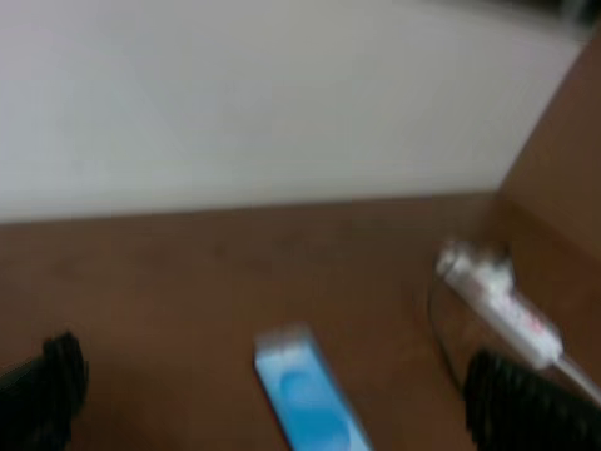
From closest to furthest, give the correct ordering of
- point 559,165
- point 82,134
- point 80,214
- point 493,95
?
point 82,134 → point 80,214 → point 493,95 → point 559,165

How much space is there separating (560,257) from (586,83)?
364 mm

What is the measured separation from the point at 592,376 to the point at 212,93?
0.658 m

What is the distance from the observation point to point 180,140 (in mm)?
568

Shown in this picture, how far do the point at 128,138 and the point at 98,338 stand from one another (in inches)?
10.39

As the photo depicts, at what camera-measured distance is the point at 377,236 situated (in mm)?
719

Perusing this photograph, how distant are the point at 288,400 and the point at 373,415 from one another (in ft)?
0.319

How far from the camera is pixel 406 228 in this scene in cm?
76.6

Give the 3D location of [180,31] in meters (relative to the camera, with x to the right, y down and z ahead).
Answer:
(-0.145, -0.233, 0.481)

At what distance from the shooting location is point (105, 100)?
48.7 centimetres

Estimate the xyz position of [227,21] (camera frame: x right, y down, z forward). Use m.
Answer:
(-0.092, -0.253, 0.499)

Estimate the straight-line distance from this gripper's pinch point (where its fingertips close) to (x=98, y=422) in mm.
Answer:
337

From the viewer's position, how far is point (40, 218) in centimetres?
51.9

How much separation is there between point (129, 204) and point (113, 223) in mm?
50

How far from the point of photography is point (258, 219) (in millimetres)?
656

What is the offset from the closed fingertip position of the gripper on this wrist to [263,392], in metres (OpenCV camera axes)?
(-0.032, 0.140, 0.325)

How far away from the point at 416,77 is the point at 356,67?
0.129 metres

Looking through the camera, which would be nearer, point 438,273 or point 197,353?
point 197,353

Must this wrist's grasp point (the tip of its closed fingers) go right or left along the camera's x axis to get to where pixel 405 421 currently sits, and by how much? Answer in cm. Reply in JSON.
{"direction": "right", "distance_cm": 11.9}

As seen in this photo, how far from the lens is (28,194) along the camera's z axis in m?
0.510

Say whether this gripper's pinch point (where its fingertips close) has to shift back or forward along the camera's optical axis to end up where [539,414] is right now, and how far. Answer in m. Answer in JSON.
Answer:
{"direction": "back", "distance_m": 0.022}

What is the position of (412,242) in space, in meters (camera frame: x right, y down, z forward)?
(0.196, 0.030, 0.732)

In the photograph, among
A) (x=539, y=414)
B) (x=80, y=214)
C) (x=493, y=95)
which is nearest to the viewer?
(x=539, y=414)

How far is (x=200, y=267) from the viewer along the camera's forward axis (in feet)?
1.755

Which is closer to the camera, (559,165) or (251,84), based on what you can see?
(251,84)

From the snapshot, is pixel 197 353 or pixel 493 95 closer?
pixel 197 353

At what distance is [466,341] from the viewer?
0.571 metres
